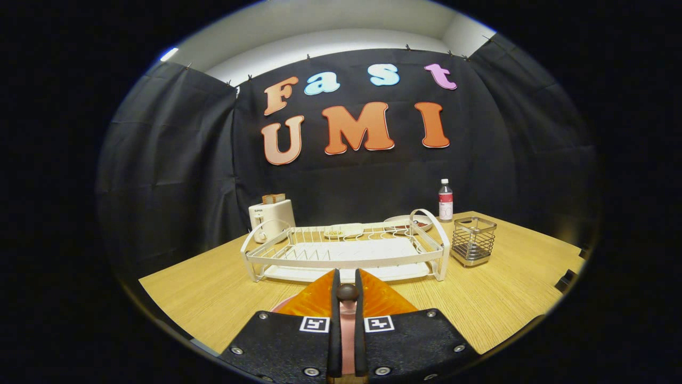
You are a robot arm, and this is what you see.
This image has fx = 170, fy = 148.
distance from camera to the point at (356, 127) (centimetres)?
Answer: 80 centimetres
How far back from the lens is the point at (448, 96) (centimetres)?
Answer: 69 centimetres
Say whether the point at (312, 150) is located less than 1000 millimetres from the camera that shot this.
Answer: Yes
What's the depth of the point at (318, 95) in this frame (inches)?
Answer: 32 inches
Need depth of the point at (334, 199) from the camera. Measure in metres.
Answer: 0.86 metres
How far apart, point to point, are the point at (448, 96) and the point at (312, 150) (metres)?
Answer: 0.86 metres
